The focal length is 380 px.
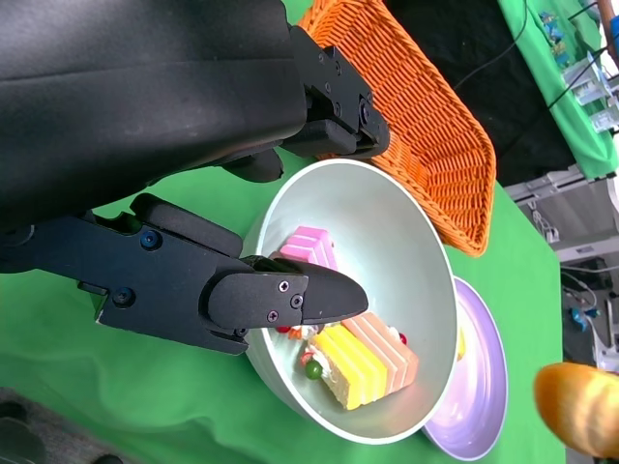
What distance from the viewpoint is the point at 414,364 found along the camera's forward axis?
0.305m

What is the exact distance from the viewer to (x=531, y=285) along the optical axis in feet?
2.117

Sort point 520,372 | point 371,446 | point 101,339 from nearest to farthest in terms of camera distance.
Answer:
1. point 101,339
2. point 371,446
3. point 520,372

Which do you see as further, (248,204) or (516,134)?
(516,134)

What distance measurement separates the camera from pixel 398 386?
0.304 m

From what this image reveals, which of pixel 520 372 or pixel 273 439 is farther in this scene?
pixel 520 372

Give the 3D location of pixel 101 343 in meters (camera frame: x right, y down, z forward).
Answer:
(-0.140, 0.072, 0.246)

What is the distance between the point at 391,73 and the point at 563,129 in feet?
2.174

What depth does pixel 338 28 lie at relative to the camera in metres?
0.416

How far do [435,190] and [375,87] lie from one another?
15.2 cm

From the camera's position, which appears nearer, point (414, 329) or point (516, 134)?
point (414, 329)

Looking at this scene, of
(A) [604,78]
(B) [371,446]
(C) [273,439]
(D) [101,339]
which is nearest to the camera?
(D) [101,339]

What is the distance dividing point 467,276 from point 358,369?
0.308 m

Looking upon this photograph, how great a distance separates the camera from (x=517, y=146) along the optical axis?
96.0cm

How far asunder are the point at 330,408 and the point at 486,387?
10.91 inches

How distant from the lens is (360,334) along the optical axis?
1.060 feet

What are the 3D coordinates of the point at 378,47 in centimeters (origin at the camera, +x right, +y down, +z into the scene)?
(7.2, -21.3, 43.4)

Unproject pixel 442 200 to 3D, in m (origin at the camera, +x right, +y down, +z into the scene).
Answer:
(0.160, -0.041, 0.482)

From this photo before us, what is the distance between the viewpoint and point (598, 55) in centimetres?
82.1

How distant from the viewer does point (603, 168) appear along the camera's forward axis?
3.042 feet

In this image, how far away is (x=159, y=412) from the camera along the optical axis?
0.835ft

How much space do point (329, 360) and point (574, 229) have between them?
1.282 m

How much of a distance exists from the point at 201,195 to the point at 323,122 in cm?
20.1
